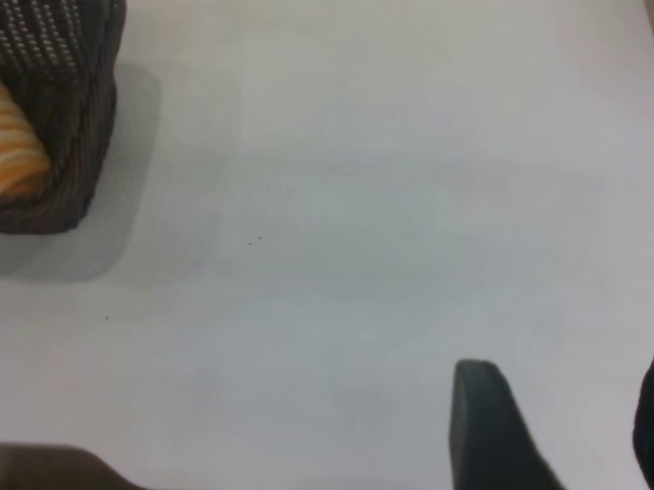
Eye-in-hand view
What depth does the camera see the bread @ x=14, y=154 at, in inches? About 16.0in.
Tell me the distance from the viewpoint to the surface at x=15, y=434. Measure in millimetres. About 397mm.
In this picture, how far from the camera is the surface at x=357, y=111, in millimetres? About 515mm.
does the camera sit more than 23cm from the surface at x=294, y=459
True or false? True.
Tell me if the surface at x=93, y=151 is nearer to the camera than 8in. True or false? False.
